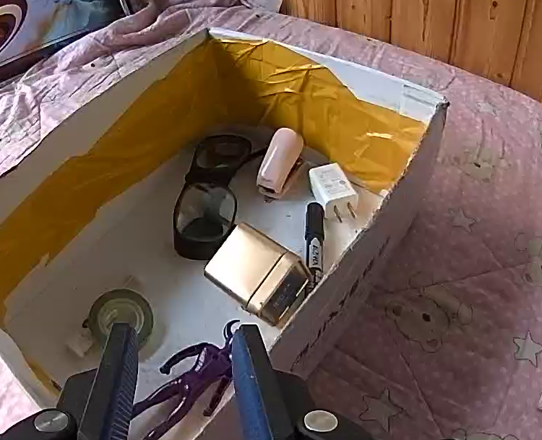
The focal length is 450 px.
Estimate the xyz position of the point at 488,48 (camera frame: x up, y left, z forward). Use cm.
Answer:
(21.5, -29.0, 49.5)

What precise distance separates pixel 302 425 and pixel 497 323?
284 mm

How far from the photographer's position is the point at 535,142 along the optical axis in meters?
0.435

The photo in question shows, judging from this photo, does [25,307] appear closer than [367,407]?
No

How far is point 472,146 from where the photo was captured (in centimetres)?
43.3

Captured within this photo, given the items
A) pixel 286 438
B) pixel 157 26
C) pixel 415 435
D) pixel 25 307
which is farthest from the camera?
pixel 157 26

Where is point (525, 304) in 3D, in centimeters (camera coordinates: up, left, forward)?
(-6.6, -21.0, 31.4)

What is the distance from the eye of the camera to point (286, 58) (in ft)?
1.158

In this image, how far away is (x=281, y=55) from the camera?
0.355 metres

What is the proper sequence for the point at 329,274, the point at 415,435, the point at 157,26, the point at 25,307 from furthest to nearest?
the point at 157,26 → the point at 25,307 → the point at 415,435 → the point at 329,274

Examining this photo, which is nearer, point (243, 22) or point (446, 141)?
point (446, 141)

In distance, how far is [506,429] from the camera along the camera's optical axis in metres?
0.252

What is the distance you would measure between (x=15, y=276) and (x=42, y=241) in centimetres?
3.6

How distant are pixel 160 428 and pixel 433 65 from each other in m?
0.519

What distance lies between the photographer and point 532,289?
0.322 meters

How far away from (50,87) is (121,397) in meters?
0.581

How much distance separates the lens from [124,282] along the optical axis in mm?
342

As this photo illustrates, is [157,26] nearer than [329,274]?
No

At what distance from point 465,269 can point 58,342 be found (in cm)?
32.9

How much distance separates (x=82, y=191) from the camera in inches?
13.29

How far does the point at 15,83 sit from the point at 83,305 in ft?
1.410

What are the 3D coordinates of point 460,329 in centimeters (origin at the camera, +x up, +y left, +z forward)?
(-7.9, -14.5, 30.6)

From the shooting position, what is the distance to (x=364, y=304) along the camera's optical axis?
325 mm
